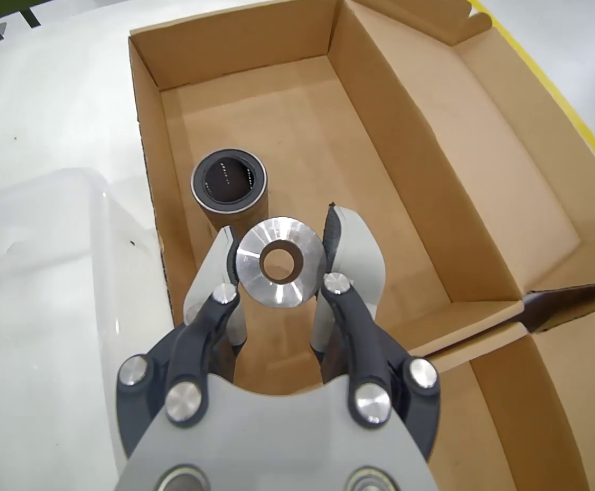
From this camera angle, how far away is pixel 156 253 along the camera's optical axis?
0.22 m

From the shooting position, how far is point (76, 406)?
0.19 meters

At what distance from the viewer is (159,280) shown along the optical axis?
0.703 feet

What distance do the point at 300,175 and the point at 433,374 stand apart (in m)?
0.20

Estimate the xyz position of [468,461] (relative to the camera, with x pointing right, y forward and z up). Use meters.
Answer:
(0.132, 0.193, -0.167)

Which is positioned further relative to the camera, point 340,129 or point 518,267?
point 340,129

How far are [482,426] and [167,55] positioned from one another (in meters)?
0.43

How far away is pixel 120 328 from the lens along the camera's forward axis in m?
0.20

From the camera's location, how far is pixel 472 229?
180mm

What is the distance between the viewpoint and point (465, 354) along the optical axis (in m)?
0.15

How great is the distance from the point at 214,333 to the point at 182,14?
0.42 m

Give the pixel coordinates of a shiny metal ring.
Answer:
[280,268]

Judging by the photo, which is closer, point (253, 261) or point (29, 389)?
point (253, 261)

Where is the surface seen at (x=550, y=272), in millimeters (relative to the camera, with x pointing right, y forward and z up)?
(186, 180, -21)

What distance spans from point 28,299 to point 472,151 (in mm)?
398

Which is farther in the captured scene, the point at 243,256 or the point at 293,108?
the point at 293,108

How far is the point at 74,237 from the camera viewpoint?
0.717 ft

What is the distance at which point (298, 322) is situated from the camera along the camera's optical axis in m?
0.21
